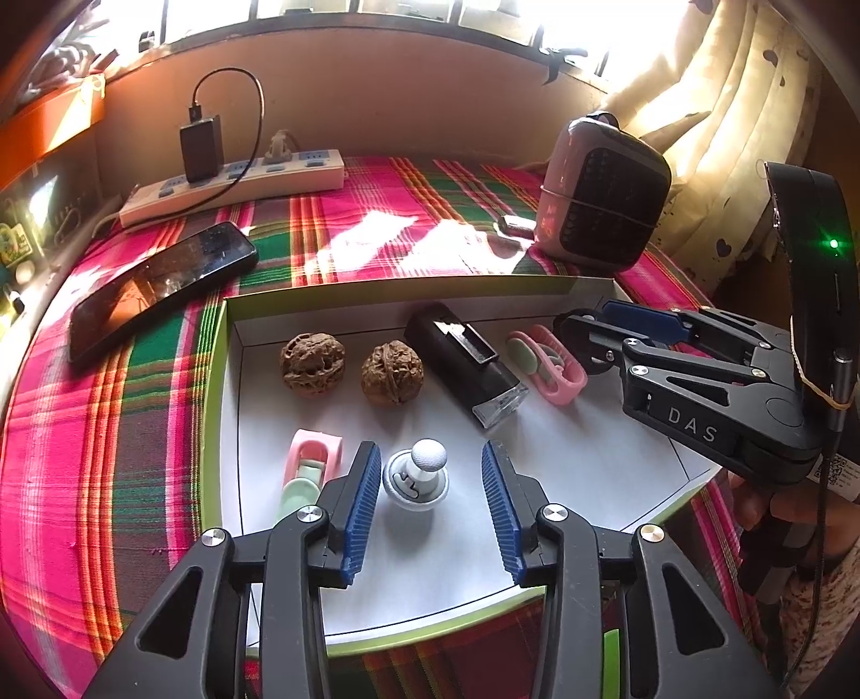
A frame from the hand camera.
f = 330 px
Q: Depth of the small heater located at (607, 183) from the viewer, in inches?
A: About 8.0 in.
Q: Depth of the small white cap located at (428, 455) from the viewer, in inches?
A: About 4.2 in.
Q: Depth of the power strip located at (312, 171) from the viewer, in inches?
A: About 10.5 in.
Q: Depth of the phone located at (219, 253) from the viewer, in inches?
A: About 7.4 in.
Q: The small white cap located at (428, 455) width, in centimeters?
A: About 1.2 cm.
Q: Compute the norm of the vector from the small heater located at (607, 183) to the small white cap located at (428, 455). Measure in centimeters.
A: About 24.2 cm.
